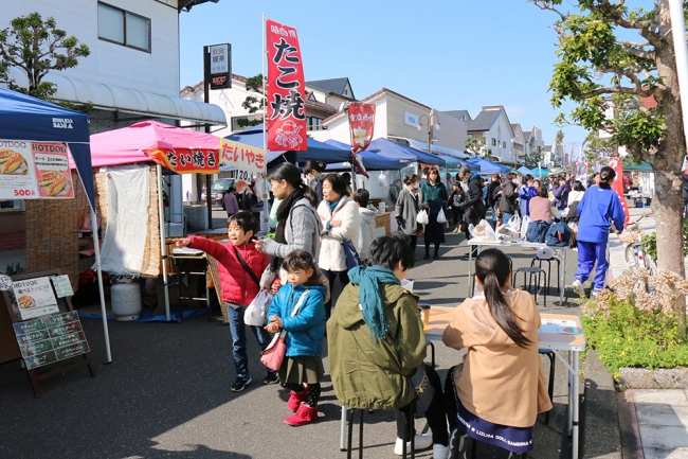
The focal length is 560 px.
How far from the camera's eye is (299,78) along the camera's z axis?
30.9 ft

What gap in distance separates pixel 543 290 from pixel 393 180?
15.0 meters

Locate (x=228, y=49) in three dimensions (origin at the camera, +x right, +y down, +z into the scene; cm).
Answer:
(-379, -588, 1830)

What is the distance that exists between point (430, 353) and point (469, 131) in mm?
59550

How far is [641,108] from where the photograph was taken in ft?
17.3

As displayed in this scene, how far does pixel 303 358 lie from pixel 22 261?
18.0 ft

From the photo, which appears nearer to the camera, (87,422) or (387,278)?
(387,278)

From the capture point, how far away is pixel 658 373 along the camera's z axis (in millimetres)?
4453

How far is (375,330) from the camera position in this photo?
9.47ft

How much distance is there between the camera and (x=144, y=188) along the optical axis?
714 centimetres

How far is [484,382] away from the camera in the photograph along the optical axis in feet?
9.64

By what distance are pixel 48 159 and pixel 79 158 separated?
0.26 m

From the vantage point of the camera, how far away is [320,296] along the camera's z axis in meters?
3.89

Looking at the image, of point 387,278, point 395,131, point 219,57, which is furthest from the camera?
point 395,131

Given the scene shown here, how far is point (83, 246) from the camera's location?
8172mm

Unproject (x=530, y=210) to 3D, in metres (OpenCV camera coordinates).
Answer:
(2.88, -0.29, 8.62)

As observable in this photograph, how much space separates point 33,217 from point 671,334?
285 inches

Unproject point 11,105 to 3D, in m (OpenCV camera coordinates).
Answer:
(-2.72, -1.01, 4.58)

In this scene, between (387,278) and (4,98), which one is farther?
(4,98)

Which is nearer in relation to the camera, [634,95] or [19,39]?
[634,95]

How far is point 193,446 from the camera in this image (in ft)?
12.1

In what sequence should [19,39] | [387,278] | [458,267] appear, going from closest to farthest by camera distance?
[387,278] < [19,39] < [458,267]

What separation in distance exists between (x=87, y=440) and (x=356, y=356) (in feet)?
6.95
